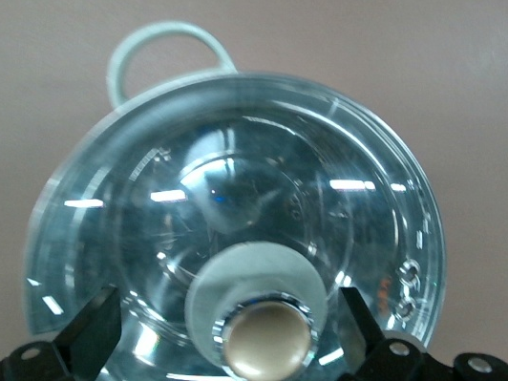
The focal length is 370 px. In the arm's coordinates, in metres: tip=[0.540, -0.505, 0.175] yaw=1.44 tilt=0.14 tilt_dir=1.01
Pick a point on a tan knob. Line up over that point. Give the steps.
Tan knob: at (267, 337)
Going straight down, the gripper lands at: (229, 294)
Error right in the picture ≈ 0.015 m
Error up in the picture ≈ -0.015 m
Picture right, in the arm's axes = (cos(yaw), sin(yaw)) = (cos(1.44), sin(1.44)) = (0.130, 0.991)
Picture up, in the arm's axes = (-sin(yaw), cos(yaw)) = (-0.991, 0.130)
Move = error right · picture right + error up · picture up = 0.015 · (0.130, 0.991) + (-0.015) · (-0.991, 0.130) = (0.017, 0.013) m
Goal = tip + move = (0.540, -0.505) + (0.017, 0.013) = (0.557, -0.492) m
Distance to move = √(0.017² + 0.013²) = 0.021 m
Lined up already (within 0.02 m)? 0.021 ≥ 0.02, so no
